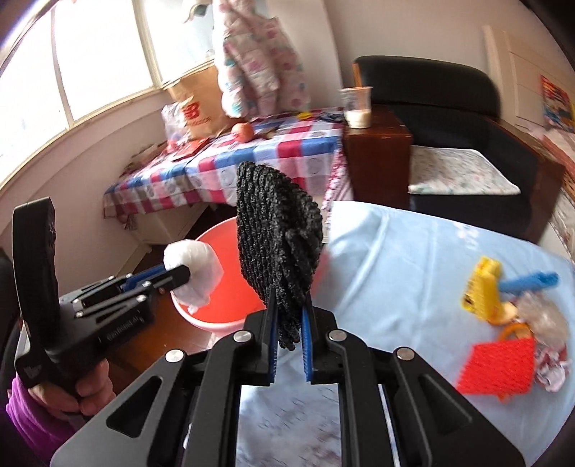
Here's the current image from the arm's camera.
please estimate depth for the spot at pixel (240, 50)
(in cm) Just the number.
60.0
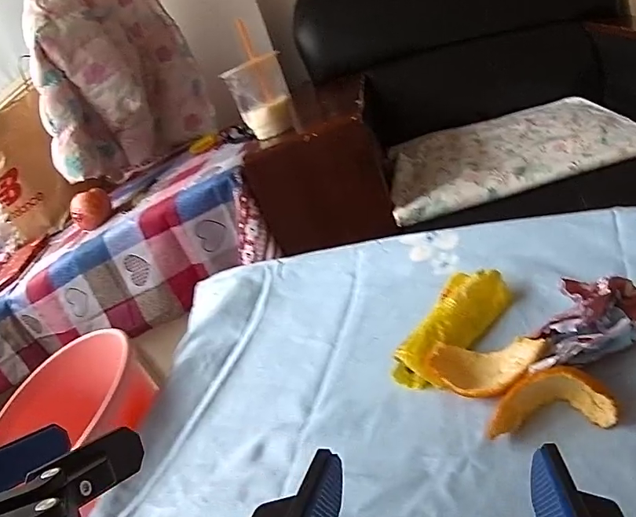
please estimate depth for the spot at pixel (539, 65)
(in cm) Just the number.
98.4
